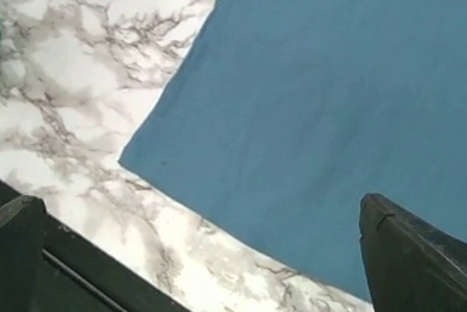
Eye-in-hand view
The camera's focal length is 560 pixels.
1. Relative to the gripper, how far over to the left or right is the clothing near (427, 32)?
Best guess: 0.165 metres to the right.
